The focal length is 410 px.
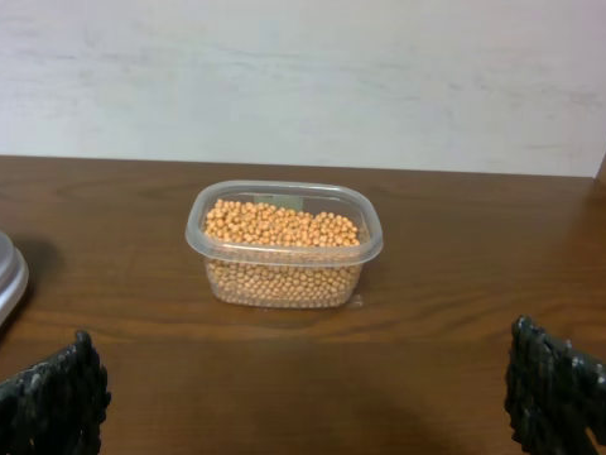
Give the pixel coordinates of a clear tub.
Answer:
(198,234)

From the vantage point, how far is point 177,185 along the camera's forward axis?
0.54 m

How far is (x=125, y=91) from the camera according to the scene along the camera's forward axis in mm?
546

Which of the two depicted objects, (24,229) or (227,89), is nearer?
(24,229)

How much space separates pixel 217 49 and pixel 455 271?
0.40m

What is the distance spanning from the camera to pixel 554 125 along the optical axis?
0.63m

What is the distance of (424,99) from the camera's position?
0.59m

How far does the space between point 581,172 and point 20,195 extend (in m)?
0.82

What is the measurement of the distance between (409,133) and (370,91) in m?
0.09

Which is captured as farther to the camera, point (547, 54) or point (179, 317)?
point (547, 54)

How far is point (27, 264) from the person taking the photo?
375 mm

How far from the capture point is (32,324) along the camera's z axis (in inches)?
12.40

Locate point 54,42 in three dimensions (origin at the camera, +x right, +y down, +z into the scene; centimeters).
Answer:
(-31.5, -23.5, 50.8)

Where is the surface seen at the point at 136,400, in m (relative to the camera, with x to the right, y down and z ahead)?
(-0.110, 0.114, 0.268)

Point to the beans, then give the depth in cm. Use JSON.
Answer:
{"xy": [279, 226], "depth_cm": 36.0}

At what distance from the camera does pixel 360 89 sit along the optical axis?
0.57 metres

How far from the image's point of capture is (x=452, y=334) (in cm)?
34.5

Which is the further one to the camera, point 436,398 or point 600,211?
point 600,211

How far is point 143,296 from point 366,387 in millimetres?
201
